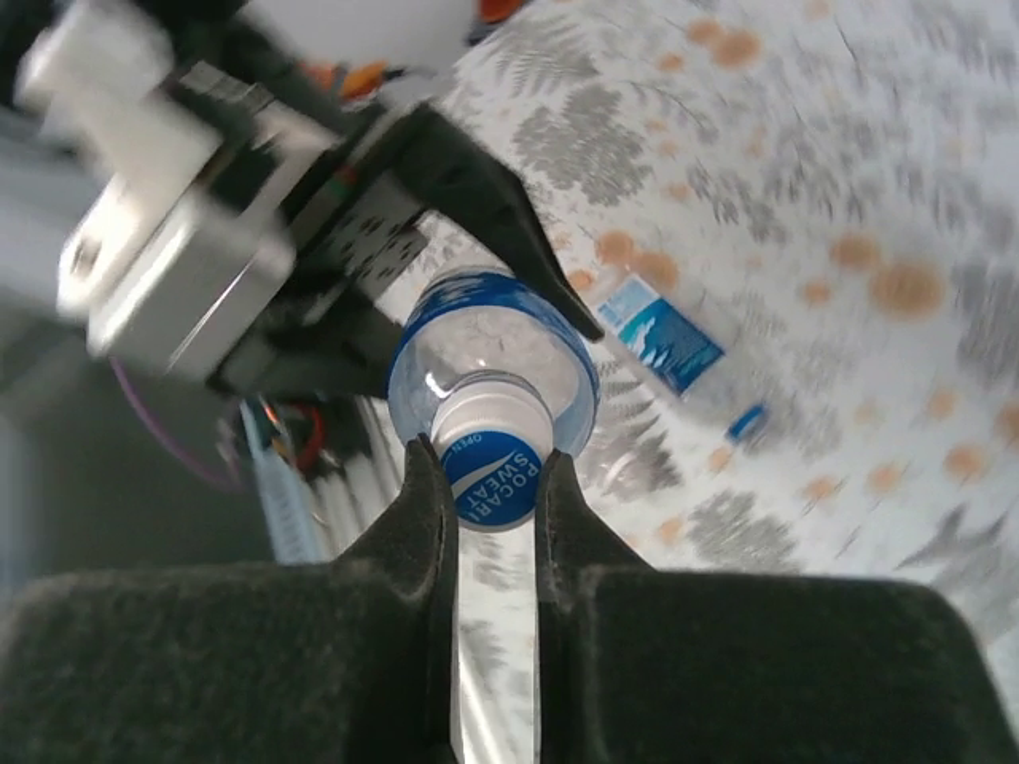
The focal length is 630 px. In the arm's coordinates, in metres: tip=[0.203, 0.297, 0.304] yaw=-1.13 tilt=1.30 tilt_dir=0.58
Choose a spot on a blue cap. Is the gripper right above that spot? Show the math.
Blue cap: at (492, 483)
Spot straight below the gripper: (505, 460)
Error right in the picture: about 0.011 m, after correcting for the viewing angle (in raw pixels, the point is left of the landing spot)
Error up in the picture: about -0.013 m
Picture right, in the arm's axes = (cos(yaw), sin(yaw)) = (cos(-1.13), sin(-1.13)) = (0.427, -0.904)
Picture up, in the arm's axes = (-sin(yaw), cos(yaw)) = (0.904, 0.427)
Move = error right * picture right + error up * picture up = 0.011 * (0.427, -0.904) + (-0.013) * (0.904, 0.427) = (-0.007, -0.015) m
Goal = tip + move = (0.203, 0.297) + (-0.007, -0.015) = (0.196, 0.282) m
Distance to move = sqrt((-0.007)^2 + (-0.015)^2) = 0.017 m
Lined up (within 0.02 m)? 0.017 < 0.02, so yes
